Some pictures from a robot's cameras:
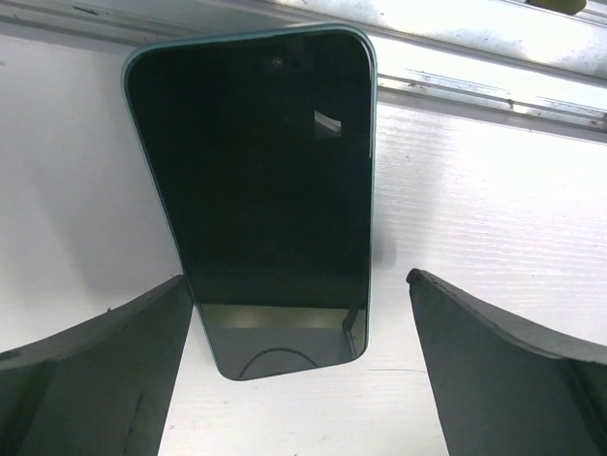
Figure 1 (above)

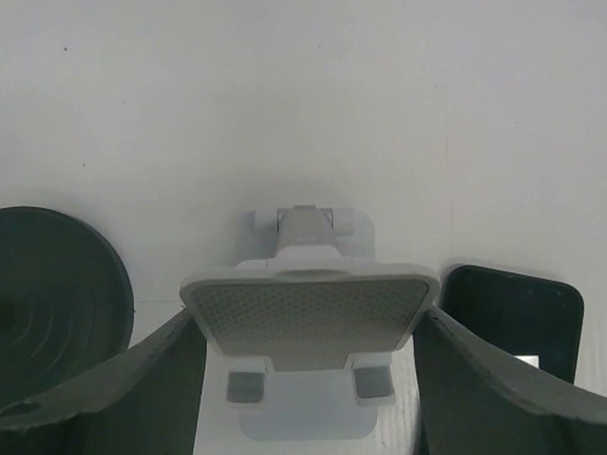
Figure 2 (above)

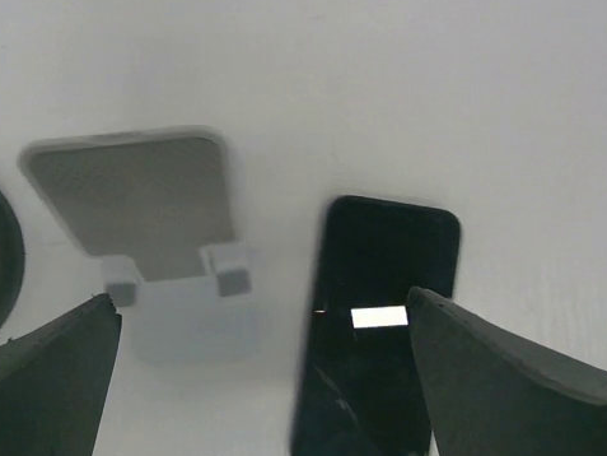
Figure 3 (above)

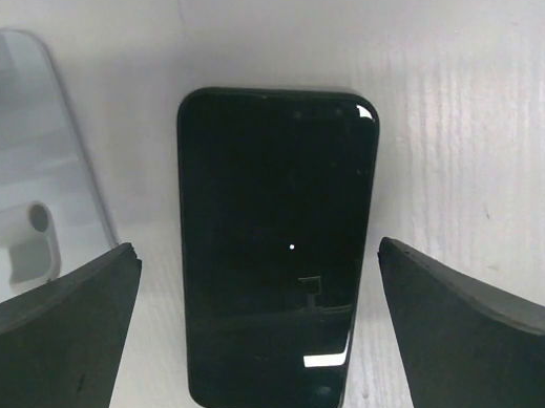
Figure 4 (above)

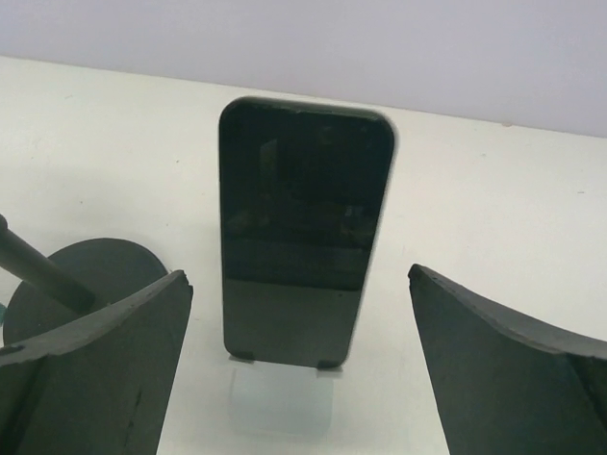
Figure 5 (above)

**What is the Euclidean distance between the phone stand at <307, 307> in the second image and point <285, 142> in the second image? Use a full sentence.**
As the crow flies, the phone stand at <307, 307> in the second image to point <285, 142> in the second image is 15.4 cm.

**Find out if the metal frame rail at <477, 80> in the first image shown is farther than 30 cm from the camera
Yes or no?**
no

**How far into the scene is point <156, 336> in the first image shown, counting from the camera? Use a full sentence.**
The range from the camera to point <156, 336> in the first image shown is 11.3 cm.

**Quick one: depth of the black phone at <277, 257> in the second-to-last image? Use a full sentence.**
The distance between the camera and the black phone at <277, 257> in the second-to-last image comes out to 16.2 cm.

